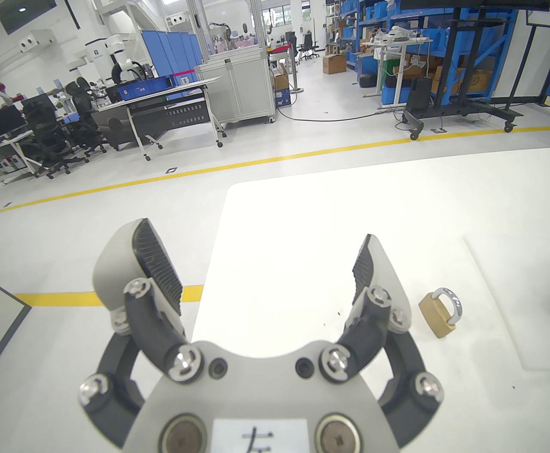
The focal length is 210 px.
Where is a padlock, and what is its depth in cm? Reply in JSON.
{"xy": [438, 318], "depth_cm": 22.7}
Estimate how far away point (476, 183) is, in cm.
39.5
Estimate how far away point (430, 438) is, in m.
0.173
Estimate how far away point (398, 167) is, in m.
0.479
